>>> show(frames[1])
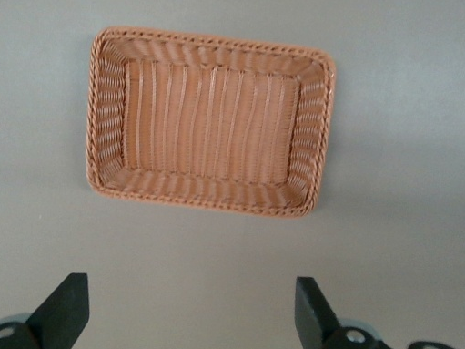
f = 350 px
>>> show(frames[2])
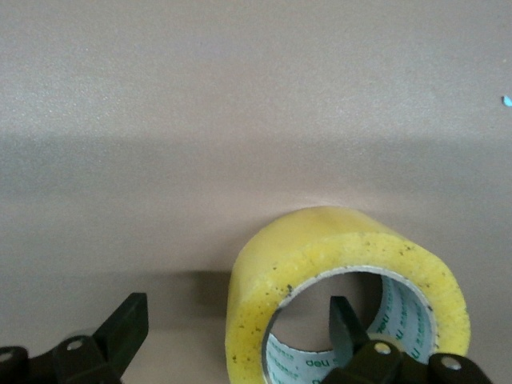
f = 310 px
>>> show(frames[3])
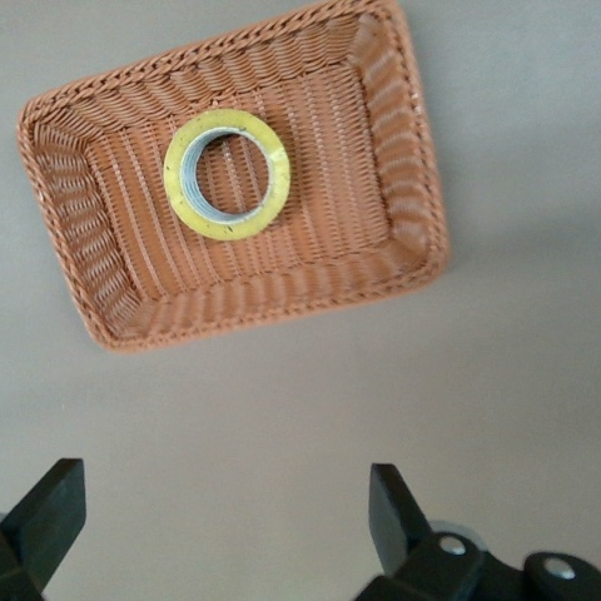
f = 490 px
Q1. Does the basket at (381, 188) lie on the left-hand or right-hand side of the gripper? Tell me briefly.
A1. Looks like right.

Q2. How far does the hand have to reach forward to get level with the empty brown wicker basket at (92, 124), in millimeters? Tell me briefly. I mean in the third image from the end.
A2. Estimated 356 millimetres.

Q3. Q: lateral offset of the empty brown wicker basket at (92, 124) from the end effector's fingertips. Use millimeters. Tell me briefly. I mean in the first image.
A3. Roughly 168 millimetres to the left.

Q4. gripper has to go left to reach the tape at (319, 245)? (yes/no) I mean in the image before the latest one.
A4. no

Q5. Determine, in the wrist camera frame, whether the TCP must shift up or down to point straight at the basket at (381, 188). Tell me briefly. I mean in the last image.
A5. Go up.

